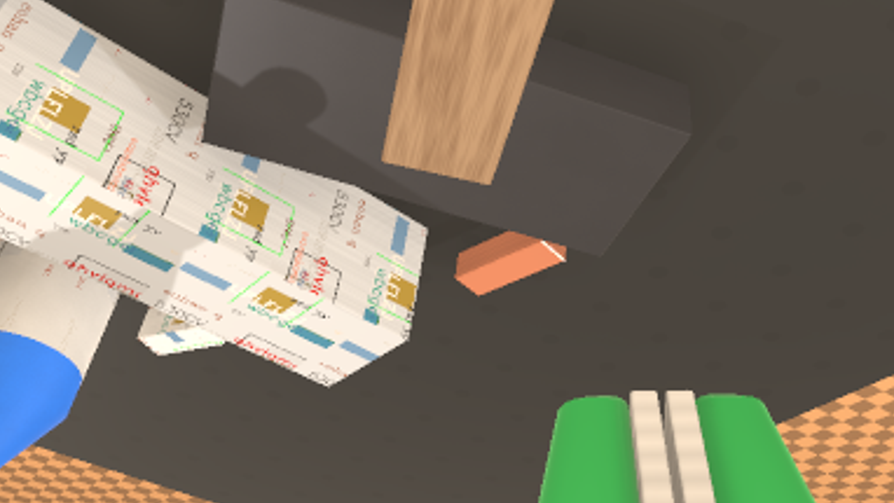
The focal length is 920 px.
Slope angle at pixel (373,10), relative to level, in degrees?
90
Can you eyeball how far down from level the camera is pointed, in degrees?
37
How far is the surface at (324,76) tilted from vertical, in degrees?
90
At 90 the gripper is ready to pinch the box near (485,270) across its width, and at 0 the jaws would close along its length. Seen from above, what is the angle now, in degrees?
36
